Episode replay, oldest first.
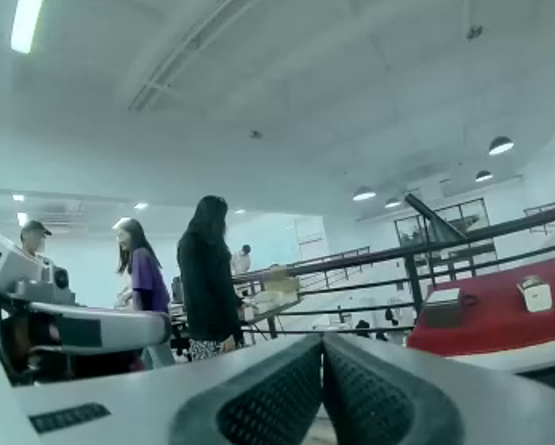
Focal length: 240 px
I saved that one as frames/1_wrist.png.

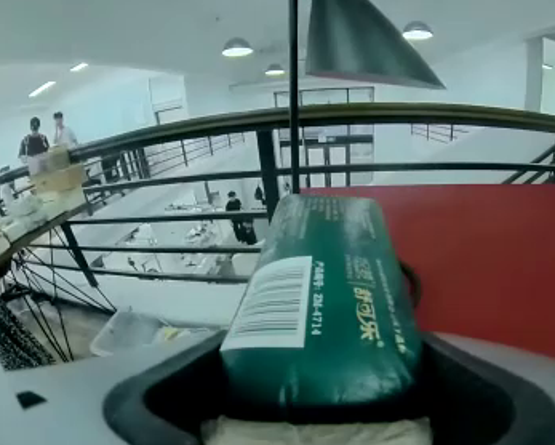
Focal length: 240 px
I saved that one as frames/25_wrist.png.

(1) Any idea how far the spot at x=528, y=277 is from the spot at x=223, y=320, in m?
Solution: 1.29 m
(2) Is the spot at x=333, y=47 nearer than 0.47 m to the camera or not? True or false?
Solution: true
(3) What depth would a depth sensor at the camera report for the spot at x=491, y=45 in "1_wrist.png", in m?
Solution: 2.30 m
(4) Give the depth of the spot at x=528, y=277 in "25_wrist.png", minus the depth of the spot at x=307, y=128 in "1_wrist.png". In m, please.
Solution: -4.41 m
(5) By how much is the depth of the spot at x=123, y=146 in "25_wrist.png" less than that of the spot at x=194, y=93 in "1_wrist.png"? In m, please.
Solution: 2.34 m
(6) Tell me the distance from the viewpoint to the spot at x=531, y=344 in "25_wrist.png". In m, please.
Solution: 0.18 m
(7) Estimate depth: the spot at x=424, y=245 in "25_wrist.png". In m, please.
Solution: 0.42 m
